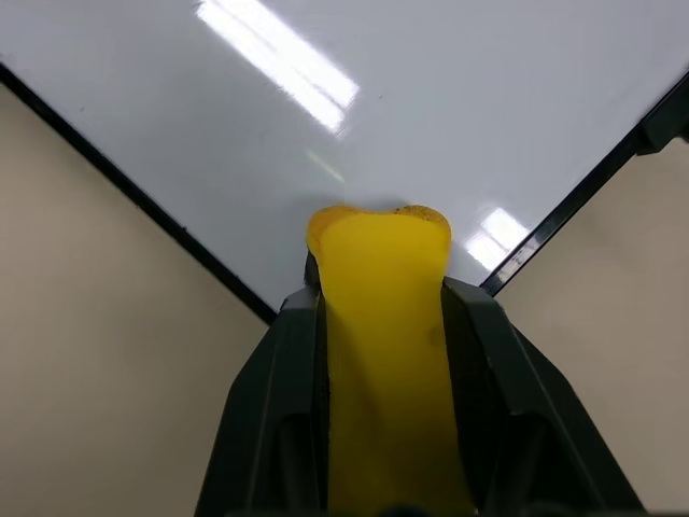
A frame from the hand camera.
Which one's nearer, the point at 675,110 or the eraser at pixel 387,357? the eraser at pixel 387,357
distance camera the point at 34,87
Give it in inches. About 4.5 inches.
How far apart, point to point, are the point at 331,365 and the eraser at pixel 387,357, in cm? I get 1.2 centimeters.
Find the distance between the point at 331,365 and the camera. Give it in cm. That's 8.6 centimeters.
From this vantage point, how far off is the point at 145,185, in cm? Roughly 11.8 centimeters.
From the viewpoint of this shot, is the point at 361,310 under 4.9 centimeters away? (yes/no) no
